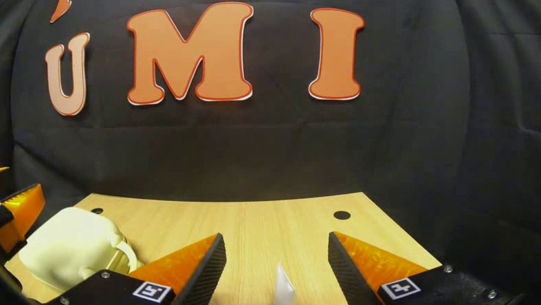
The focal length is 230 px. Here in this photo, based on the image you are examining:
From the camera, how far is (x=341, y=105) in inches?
24.26

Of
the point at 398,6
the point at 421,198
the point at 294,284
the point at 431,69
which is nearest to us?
the point at 294,284

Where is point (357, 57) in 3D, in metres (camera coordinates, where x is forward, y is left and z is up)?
(0.557, -0.259, 0.313)

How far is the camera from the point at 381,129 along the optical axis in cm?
66.7

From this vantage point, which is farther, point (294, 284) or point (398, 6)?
point (398, 6)

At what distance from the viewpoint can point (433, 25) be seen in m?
0.49

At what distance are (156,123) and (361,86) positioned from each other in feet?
2.06

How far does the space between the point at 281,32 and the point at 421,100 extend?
0.54 meters

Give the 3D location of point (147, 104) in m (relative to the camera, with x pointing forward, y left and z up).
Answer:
(0.549, 0.354, 0.152)

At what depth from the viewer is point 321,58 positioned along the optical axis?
0.55m

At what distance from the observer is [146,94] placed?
0.54 metres

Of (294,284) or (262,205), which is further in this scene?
(262,205)

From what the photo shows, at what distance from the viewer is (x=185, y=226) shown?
592 millimetres

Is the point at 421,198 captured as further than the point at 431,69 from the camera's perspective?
Yes

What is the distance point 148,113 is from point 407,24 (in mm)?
903

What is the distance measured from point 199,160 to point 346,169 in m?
0.48

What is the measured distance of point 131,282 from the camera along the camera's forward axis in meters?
0.07

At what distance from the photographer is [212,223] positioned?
2.025ft

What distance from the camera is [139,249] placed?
0.46 metres

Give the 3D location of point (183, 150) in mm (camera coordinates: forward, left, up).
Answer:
(629, 263, 4)

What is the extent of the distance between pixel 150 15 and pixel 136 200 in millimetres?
728

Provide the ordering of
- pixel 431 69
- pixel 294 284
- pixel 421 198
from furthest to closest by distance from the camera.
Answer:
pixel 421 198 → pixel 431 69 → pixel 294 284

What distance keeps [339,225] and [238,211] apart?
1.051ft
